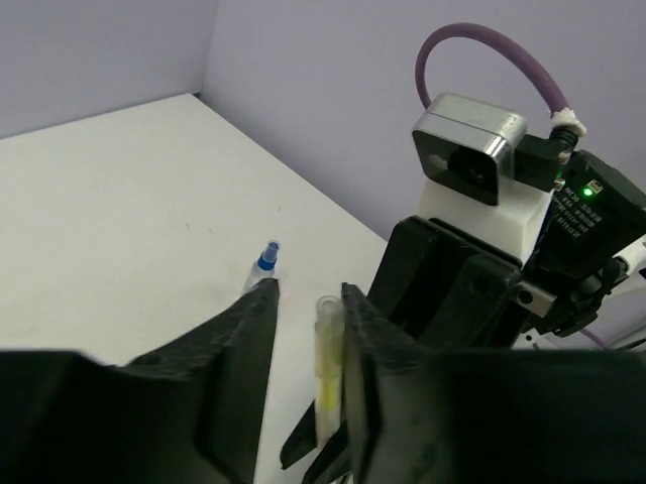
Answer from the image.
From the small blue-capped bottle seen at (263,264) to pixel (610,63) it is 54.0cm.
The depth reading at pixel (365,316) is 10.6cm.
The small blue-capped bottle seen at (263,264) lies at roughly 51.9cm from the camera.
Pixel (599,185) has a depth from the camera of 20.6cm.
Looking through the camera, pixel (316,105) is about 79.3cm away.
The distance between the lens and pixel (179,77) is 84.2cm.
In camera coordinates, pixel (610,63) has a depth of 53.2cm.
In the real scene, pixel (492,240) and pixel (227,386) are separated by 14.8cm, point to point.
